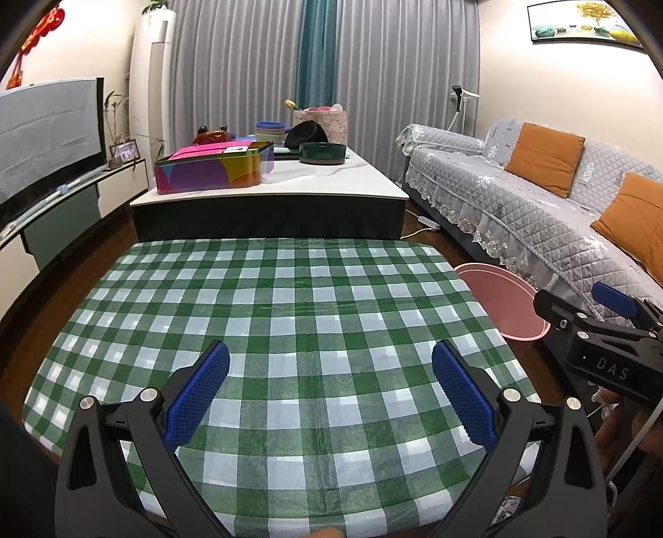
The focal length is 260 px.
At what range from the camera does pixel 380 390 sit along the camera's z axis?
240mm

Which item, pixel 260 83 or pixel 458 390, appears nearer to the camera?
pixel 458 390

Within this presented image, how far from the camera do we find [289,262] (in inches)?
17.28

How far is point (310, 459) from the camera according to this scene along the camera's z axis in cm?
17.5

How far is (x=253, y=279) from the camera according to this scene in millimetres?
390

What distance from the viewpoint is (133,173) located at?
1271 millimetres

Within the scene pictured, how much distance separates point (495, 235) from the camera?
32.84 inches

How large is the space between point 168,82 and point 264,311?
2273 mm

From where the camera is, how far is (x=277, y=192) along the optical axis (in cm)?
44.5

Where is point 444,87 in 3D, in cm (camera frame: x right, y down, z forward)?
(106.9, -174.3, 179.0)

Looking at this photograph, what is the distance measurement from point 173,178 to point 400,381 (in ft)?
1.79

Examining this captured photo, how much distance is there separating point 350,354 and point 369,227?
28.8 centimetres

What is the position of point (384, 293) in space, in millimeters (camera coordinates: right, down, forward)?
(80, 35, 377)

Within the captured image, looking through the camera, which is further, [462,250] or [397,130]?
[397,130]

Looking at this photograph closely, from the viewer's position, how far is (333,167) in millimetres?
674

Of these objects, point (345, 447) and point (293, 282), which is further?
point (293, 282)

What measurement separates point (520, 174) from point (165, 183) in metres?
1.70

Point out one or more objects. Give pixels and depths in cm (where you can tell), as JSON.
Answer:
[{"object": "coffee table", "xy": [290, 186], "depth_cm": 48.2}, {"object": "TV", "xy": [46, 137]}, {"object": "colourful tin box", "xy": [214, 168], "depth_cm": 43.6}, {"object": "dark green dish", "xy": [322, 152], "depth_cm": 69.7}]
